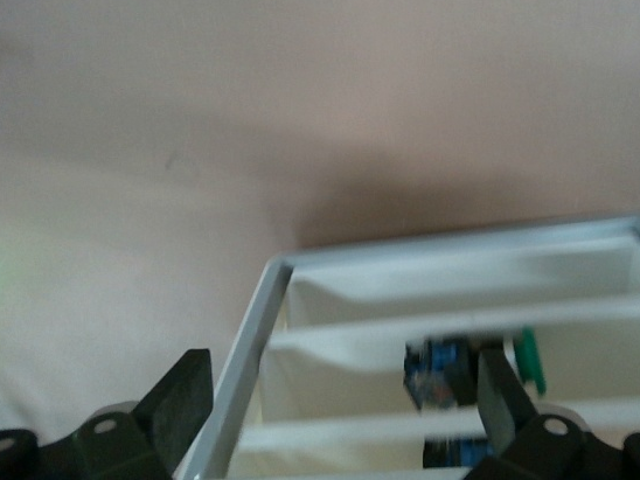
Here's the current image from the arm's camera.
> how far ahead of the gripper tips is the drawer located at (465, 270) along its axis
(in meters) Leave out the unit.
0.168
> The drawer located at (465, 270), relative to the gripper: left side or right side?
right
